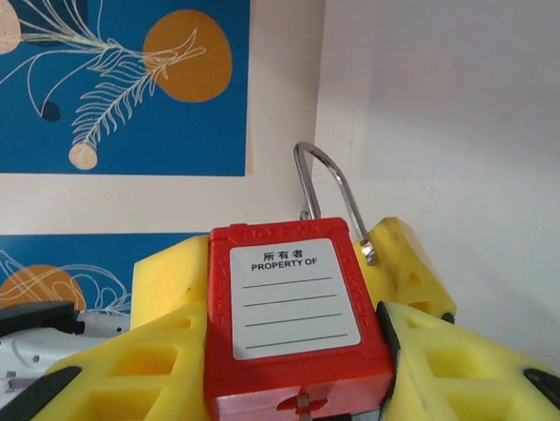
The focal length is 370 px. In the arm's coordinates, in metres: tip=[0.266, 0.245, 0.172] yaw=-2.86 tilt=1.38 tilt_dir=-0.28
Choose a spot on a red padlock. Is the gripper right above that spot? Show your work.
Red padlock: pixel (290, 331)
Spot straight below the gripper: right of the picture
Gap right in the picture ≈ 0.017 m (as if seen from straight overhead; perspective puts the point's pixel left of the landing spot)
Gap up in the picture ≈ 0.004 m
Picture right, in the arm's axes = (cos(yaw), sin(yaw)) = (cos(-2.86), sin(-2.86)) = (-0.961, -0.278)
Picture up, in the arm's axes = (-sin(yaw), cos(yaw)) = (0.278, -0.961)
Move = gap right · picture right + gap up · picture up = 0.017 · (-0.961, -0.278) + 0.004 · (0.278, -0.961) = (-0.015, -0.009) m
New position = tip + move = (0.266, 0.245) + (-0.015, -0.009) = (0.251, 0.236) m
Distance to move = √((-0.015)² + (-0.009)²) = 0.017 m
Lined up (within 0.02 m)? 0.017 < 0.02, so yes
